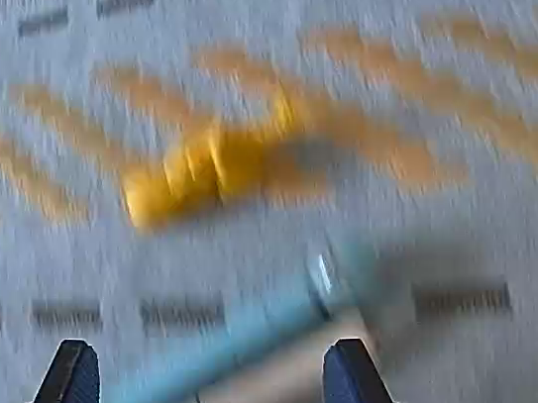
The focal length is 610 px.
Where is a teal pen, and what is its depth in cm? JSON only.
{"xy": [334, 282], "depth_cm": 15.2}
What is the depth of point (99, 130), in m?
0.214
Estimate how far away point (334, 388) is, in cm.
11.0
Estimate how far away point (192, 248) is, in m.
0.183
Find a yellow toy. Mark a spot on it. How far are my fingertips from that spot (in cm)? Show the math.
Where the fingertips would meet: at (211, 368), depth ≈ 12.9 cm
Yellow toy: at (218, 165), depth ≈ 17.1 cm
Ahead = object depth − fingertip depth = 17.1 − 12.9 = 4.2 cm
Right of the fingertips ≈ 0.2 cm
Down from the fingertips ≈ -4.6 cm
Straight-line distance = √(ahead² + right² + down²) = √(4.2² + 0.2² + (-4.6)²) = 6.2 cm
